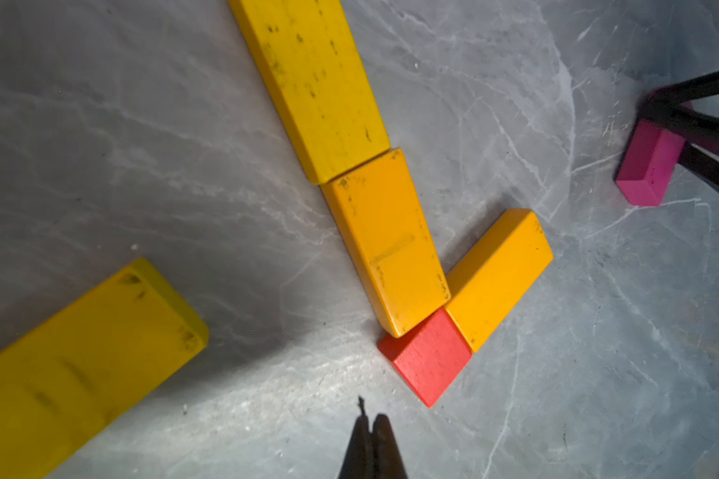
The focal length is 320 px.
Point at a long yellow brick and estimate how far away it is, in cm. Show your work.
Position in the image: (373, 199)
Edges: (360, 167), (425, 317)
Apparent span = sqrt((425 - 360)^2 + (317 - 167)^2) = 163 px
Physical span ≈ 6.0 cm
Depth = focal length * physical span / apparent span = 320 * 6.0 / 163 = 11.8 cm
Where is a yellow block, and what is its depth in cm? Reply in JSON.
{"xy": [14, 417], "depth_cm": 7.7}
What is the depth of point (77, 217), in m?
0.088
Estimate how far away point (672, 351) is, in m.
0.261
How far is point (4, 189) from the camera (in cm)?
8.1
